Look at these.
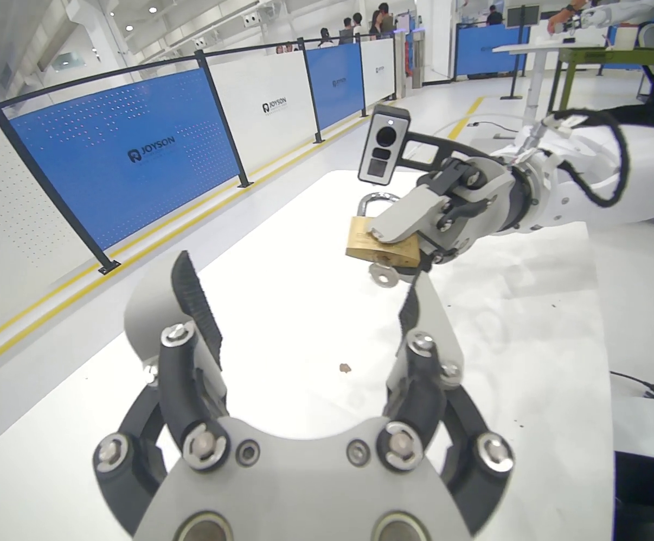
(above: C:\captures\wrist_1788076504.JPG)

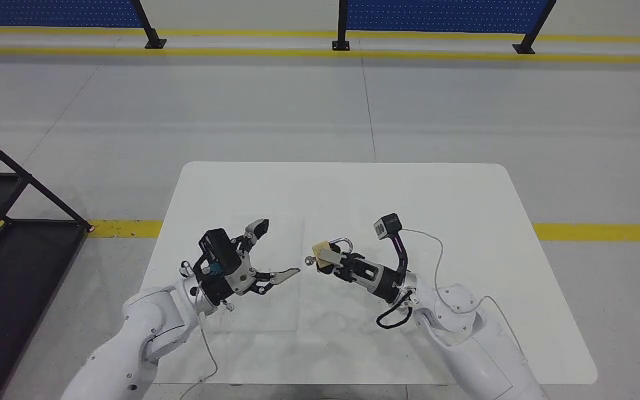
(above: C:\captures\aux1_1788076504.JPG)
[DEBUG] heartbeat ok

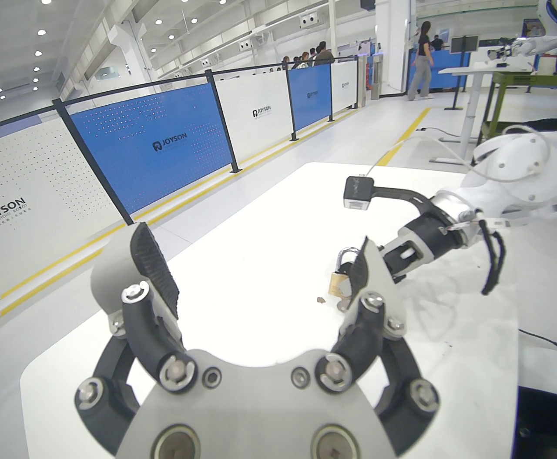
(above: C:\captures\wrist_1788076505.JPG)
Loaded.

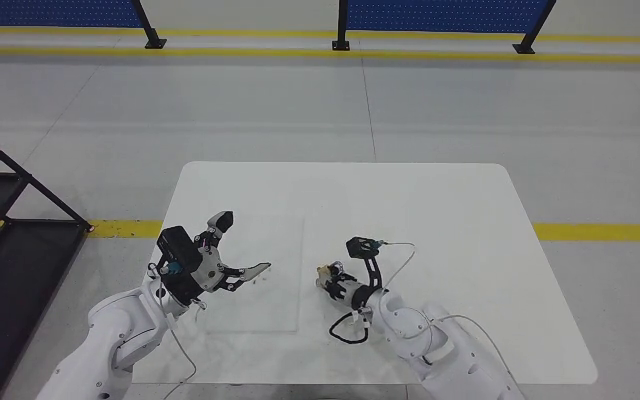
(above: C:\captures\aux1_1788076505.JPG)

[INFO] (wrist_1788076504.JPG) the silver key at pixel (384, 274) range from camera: 0.16m.
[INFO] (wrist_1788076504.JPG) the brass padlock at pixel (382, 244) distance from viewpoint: 0.16m.
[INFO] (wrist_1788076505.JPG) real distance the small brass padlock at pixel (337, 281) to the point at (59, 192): 2.14m.
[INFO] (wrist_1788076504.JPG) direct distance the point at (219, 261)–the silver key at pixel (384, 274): 0.44m.
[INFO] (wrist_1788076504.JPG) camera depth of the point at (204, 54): 1.96m.
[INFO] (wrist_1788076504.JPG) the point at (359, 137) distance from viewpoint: 3.35m.
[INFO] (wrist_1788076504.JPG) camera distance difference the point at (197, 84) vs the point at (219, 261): 1.44m.
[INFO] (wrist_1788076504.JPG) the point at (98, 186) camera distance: 1.58m.
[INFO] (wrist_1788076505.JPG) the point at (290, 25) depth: 4.77m.
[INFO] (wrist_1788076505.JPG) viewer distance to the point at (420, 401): 0.06m.
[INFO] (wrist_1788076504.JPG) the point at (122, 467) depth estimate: 0.06m.
